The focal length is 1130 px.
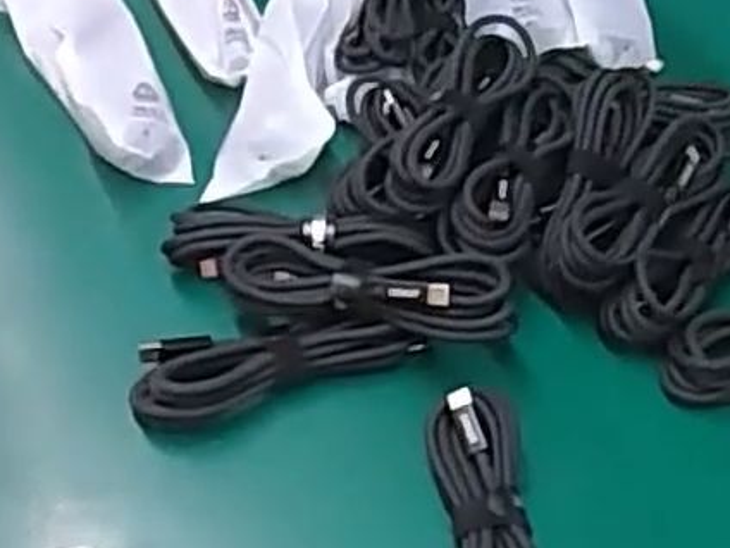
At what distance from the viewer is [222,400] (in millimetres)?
423

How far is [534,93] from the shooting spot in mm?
500

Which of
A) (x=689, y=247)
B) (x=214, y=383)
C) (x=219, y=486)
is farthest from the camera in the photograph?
(x=219, y=486)

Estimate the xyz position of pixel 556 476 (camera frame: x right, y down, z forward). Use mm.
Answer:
(74, 78, 428)

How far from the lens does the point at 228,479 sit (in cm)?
73.1

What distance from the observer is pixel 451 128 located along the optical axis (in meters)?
0.469

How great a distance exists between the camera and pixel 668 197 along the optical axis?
0.467 meters

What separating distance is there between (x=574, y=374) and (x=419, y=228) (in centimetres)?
8.7

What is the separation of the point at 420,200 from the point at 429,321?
0.060m

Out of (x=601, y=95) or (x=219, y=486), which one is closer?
(x=601, y=95)

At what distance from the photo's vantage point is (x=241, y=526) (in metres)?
0.727

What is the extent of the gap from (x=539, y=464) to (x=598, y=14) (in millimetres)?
254

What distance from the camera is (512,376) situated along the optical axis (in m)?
0.449

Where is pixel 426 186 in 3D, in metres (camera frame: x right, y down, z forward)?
(0.025, -0.035, 0.447)

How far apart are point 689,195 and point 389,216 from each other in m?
0.129

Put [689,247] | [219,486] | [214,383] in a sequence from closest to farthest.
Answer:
1. [214,383]
2. [689,247]
3. [219,486]

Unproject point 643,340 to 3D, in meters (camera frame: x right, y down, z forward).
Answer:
(0.112, 0.027, 0.444)

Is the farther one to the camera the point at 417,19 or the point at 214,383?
the point at 417,19

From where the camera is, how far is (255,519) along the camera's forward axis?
2.351 ft

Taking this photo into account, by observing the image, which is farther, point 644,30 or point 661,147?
point 644,30

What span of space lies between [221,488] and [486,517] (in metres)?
0.382

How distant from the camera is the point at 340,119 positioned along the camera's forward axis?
1.759 ft

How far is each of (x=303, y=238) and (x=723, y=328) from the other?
0.573 ft
